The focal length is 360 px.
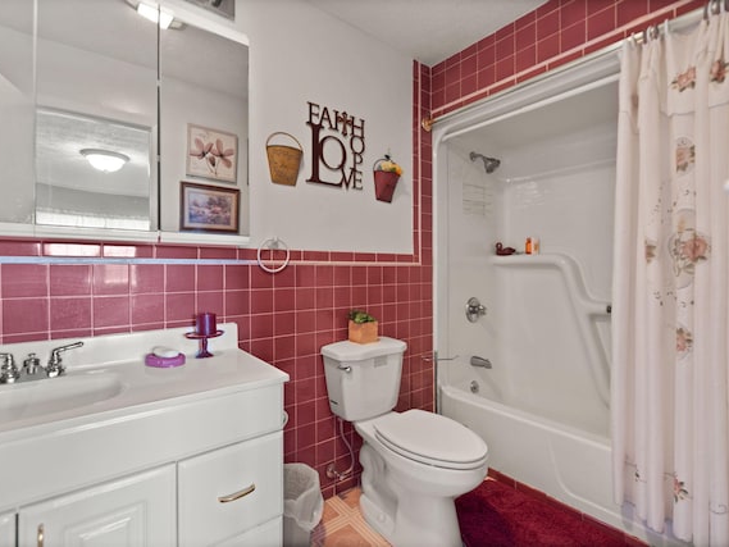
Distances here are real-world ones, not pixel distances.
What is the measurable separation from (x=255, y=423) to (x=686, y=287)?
147 centimetres

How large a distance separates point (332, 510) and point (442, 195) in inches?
70.5

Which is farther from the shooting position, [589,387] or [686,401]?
[589,387]

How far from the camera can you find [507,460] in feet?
5.91

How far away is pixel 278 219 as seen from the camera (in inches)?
62.0

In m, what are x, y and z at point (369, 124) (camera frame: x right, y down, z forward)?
(0.02, -0.79, 1.91)

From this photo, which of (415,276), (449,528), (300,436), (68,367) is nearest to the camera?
(68,367)

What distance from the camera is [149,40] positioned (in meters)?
1.25

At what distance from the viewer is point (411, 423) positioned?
61.0 inches

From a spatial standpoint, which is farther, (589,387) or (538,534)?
(589,387)

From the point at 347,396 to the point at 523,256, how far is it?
1.53m

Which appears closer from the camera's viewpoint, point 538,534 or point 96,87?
point 96,87

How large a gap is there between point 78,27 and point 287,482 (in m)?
1.78

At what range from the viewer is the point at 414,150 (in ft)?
6.98

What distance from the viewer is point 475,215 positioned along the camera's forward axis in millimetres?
2428

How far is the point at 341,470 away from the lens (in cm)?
177

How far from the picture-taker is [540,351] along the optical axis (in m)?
2.39

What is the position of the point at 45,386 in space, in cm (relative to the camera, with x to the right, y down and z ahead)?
(-90, 32, 99)

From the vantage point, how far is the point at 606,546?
142 centimetres

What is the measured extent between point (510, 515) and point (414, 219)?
153cm

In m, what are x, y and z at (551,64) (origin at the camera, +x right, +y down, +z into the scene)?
(0.87, -0.97, 1.67)

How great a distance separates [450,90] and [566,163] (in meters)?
0.90

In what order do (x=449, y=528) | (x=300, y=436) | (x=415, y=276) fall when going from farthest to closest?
(x=415, y=276) → (x=300, y=436) → (x=449, y=528)
